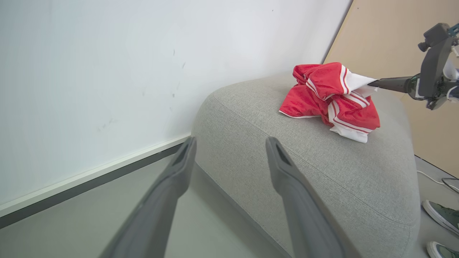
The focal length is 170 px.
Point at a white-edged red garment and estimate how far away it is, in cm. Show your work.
Pixel: (330, 93)
Endpoints: (327, 124), (347, 69)
Apparent size = √((347 - 327)² + (124 - 69)²) = 59 px
Physical size ≈ 12.7 cm
Distance = focal length × physical size / apparent size = 170 × 12.7 / 59 = 36.6 cm
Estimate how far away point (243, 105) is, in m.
0.43
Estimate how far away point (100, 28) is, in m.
0.33
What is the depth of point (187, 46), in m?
0.49
